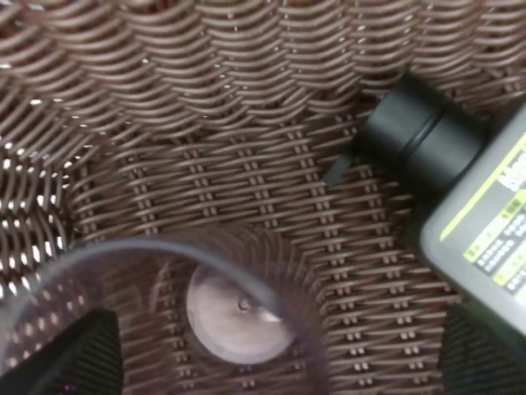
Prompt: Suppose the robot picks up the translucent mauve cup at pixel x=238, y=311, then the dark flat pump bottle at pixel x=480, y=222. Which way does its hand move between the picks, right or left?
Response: right

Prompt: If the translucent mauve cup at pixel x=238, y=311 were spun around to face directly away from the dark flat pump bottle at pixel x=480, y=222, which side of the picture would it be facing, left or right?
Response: left

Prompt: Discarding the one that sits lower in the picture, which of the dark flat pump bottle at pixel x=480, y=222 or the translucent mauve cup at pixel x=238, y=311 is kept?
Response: the dark flat pump bottle

